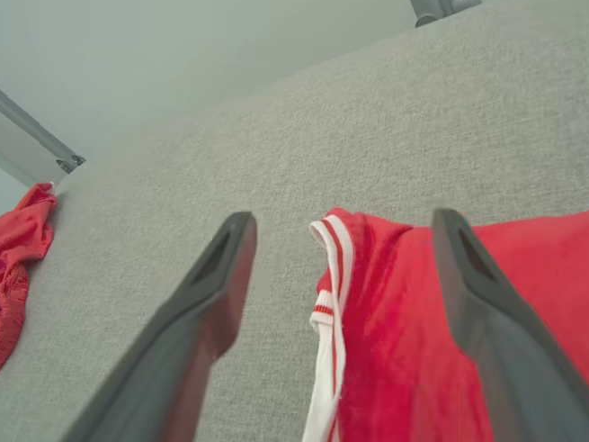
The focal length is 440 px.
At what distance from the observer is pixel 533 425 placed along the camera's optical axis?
0.197 ft

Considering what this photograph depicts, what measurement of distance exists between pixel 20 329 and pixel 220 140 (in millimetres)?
243

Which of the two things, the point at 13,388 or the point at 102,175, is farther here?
the point at 102,175

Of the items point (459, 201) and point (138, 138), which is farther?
point (138, 138)

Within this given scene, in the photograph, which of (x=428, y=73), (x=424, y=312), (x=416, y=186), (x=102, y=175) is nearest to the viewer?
(x=424, y=312)

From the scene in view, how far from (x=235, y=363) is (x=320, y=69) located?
11.47 inches

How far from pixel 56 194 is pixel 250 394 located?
50.9 centimetres

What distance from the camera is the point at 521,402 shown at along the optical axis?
6.3 centimetres

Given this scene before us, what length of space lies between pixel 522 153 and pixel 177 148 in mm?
358

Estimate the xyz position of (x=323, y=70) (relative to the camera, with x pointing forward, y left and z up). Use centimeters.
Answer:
(42.0, -2.8, 14.6)

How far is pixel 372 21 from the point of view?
0.683 metres

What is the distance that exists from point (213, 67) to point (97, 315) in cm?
62.0

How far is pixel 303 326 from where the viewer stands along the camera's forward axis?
0.752ft

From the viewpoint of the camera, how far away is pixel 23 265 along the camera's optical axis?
50.0 centimetres

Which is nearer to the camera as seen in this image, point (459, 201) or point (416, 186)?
point (459, 201)

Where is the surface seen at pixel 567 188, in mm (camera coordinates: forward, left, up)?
(190, -123, 14)

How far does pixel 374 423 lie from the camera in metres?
0.153

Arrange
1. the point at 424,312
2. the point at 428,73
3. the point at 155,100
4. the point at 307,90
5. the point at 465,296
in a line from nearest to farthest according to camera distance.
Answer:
1. the point at 465,296
2. the point at 424,312
3. the point at 428,73
4. the point at 307,90
5. the point at 155,100

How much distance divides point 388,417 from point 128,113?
1.014m

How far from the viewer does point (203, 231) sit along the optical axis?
33.3 centimetres

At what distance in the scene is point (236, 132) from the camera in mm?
417

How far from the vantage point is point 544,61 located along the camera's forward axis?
0.247 meters

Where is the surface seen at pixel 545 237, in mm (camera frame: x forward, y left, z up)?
(155, -91, -6)
